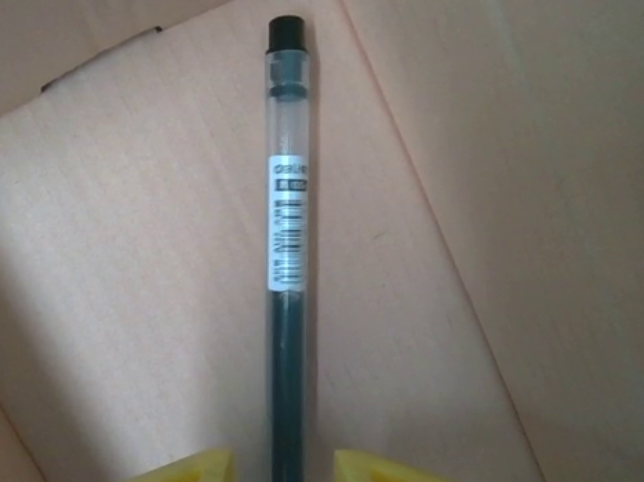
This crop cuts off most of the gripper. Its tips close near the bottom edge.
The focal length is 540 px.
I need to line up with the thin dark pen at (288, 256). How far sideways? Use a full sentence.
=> The off-center distance of the thin dark pen at (288, 256) from the gripper centerline is 1 millimetre right.
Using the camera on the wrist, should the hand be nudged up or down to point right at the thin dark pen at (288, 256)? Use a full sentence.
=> Seen from the hand camera, aiming at the thin dark pen at (288, 256) calls for a shift up.
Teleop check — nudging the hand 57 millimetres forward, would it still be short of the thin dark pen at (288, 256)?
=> no
